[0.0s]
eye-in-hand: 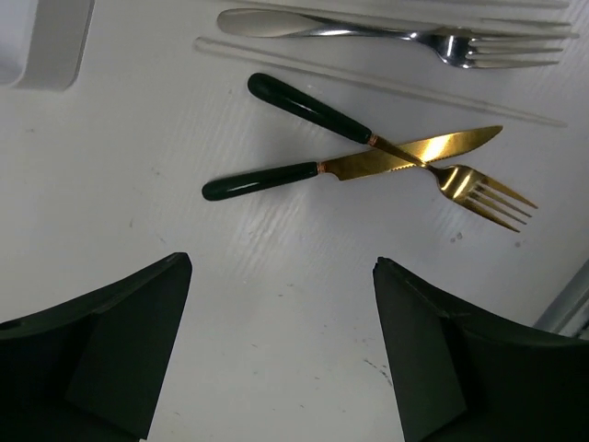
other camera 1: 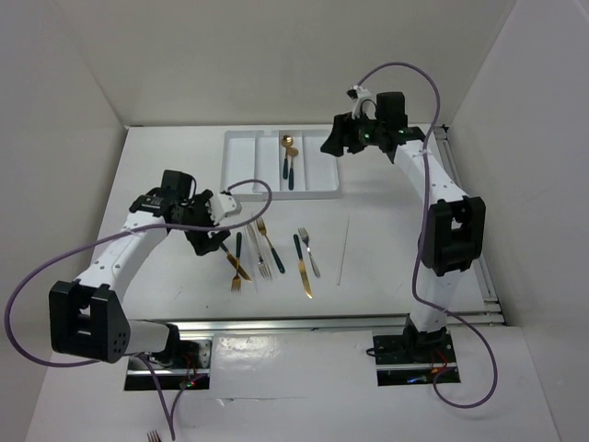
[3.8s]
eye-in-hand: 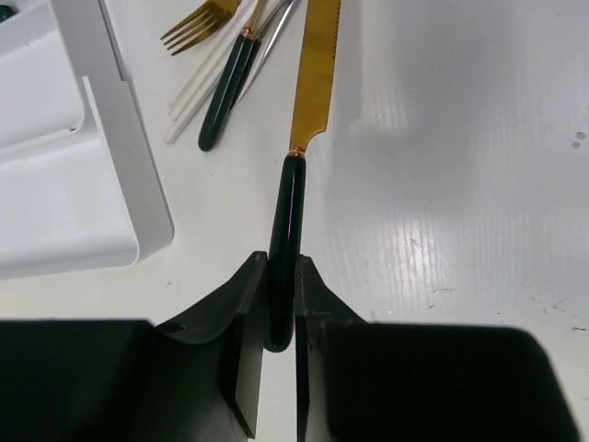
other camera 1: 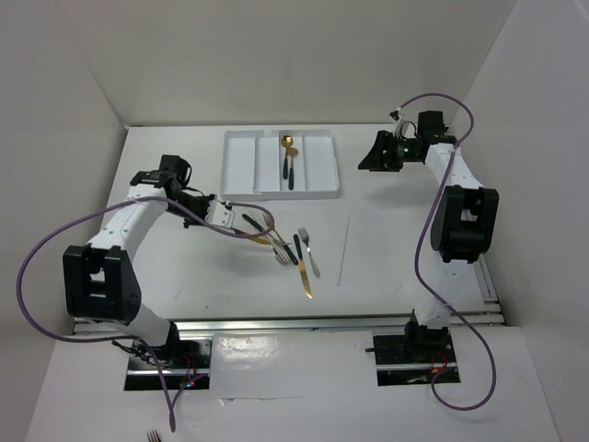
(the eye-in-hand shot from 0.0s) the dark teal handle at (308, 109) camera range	225 mm
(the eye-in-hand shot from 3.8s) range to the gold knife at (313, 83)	156 mm
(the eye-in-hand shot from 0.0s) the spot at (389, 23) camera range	211 mm
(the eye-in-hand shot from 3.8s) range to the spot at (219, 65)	247 mm
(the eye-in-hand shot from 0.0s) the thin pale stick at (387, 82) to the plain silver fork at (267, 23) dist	81 mm
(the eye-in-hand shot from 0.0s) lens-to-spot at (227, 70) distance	230 mm
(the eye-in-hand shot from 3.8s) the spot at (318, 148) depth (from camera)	243 mm
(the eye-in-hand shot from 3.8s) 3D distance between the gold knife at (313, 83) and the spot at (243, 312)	109 mm
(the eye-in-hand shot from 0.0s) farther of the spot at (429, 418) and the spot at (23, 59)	the spot at (23, 59)
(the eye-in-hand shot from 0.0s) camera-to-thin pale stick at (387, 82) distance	222 mm
